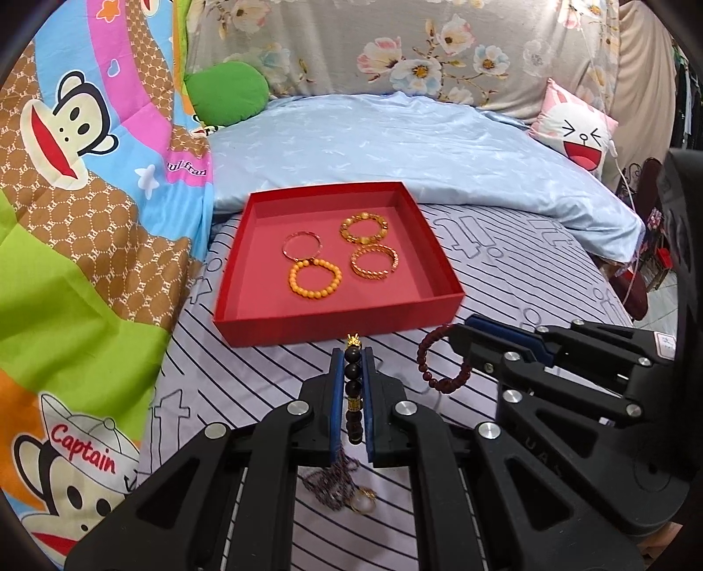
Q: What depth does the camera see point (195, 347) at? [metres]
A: 0.255
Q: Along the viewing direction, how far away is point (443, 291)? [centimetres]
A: 28.5
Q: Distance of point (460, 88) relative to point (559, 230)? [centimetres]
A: 87.3
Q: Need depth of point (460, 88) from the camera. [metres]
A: 0.872
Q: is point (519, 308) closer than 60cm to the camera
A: yes
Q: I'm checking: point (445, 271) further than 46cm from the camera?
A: no
